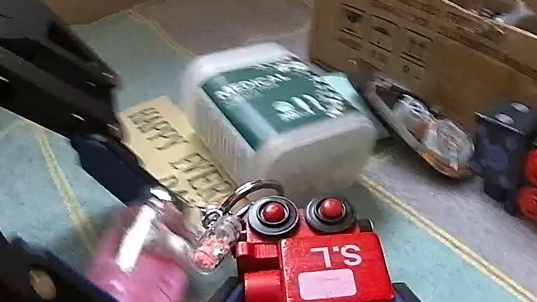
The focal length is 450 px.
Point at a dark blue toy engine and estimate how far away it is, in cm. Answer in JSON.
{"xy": [516, 152], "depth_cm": 19.7}
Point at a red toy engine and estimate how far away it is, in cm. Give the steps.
Position in the image: (328, 280)
Opposite edges: (239, 273), (384, 262)
Size in the image = √((384 - 239)² + (273 - 262)²) = 145 px
True size ≈ 4.4 cm
Depth = focal length × true size / size in the image = 450 × 4.4 / 145 = 13.7 cm
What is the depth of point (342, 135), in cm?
19.1
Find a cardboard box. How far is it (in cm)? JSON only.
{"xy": [516, 62], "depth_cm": 20.8}
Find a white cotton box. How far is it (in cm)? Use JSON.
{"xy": [278, 116], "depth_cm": 18.7}
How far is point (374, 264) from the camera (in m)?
0.133
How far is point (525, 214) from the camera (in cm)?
21.9
